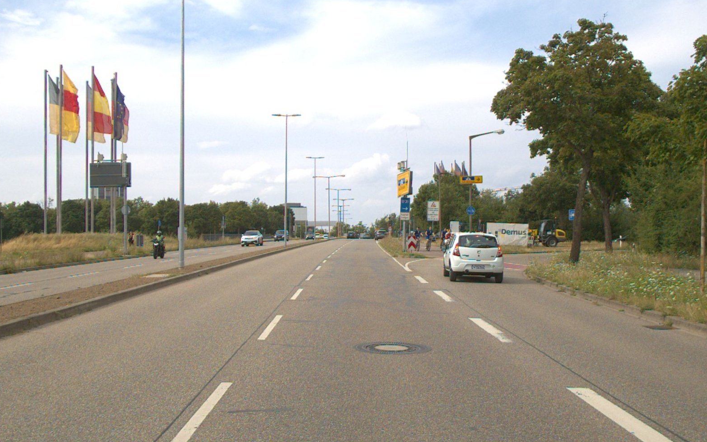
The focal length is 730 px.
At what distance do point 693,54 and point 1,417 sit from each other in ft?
48.0

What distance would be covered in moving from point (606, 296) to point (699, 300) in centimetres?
378

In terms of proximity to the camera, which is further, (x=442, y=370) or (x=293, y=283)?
(x=293, y=283)

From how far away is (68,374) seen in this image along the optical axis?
304 inches

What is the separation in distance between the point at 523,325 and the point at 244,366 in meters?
5.85

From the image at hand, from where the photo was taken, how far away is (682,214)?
3271 centimetres

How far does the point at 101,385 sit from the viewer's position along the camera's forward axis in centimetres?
718

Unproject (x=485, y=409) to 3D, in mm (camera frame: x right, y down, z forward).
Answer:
(1137, 1547, 6245)

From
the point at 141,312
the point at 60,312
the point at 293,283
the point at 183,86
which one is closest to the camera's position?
the point at 60,312

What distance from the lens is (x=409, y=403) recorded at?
21.2 ft

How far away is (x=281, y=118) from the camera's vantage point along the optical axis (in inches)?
2332

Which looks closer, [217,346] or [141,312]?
[217,346]

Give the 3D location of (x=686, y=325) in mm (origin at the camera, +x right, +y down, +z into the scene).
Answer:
(5672, 1687, 12374)

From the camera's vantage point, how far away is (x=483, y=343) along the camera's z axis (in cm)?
1024

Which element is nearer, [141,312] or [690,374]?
[690,374]

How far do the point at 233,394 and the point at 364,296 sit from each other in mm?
10741

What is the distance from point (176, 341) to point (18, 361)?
2228mm

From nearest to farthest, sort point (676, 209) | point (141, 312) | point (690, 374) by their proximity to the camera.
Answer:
point (690, 374), point (141, 312), point (676, 209)

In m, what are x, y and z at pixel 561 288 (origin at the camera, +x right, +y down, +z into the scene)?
(5.93, 1.83, 20.68)

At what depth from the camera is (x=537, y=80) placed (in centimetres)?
2480

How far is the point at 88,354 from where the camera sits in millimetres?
8957

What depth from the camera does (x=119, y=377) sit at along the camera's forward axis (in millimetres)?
7562

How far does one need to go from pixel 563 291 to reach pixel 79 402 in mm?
15980
